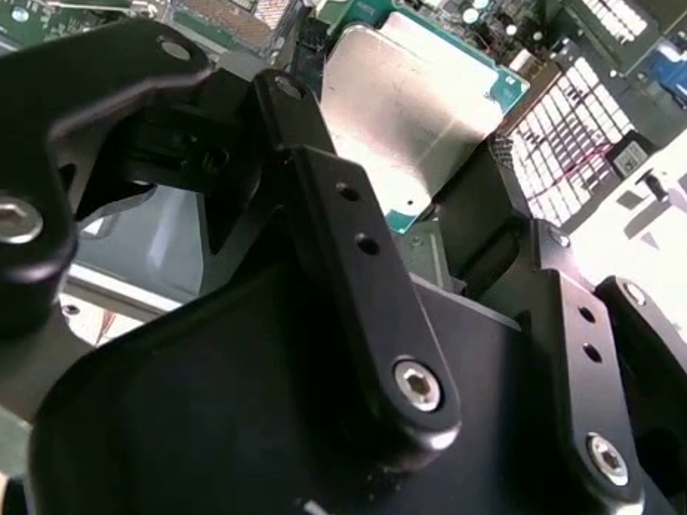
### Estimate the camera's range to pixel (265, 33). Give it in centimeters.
32.3cm.

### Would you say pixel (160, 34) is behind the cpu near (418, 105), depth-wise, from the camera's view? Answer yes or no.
No.

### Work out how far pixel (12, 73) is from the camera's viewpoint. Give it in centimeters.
8.1cm.

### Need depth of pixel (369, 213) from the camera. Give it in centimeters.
9.1cm.

